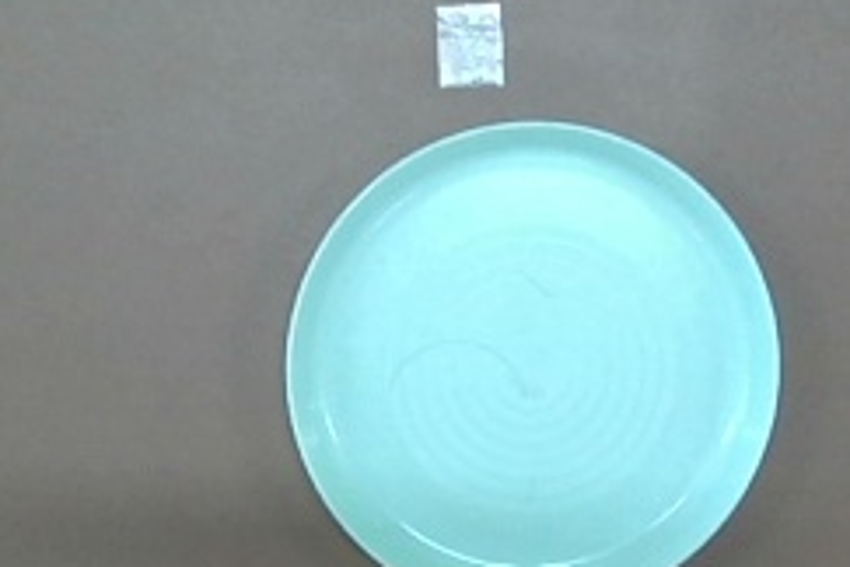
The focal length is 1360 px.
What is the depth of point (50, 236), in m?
0.500
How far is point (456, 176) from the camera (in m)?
0.499
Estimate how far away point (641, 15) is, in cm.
49.1
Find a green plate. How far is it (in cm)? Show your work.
Location: (529, 365)
Endpoints: (358, 544), (709, 192)
Size in pixels = sqrt((709 - 358)**2 + (544 - 192)**2) = 497 px
True size ~ 18.5 cm
Distance from the camera = focal length * true size / size in pixels = 1360 * 18.5 / 497 = 50.6 cm
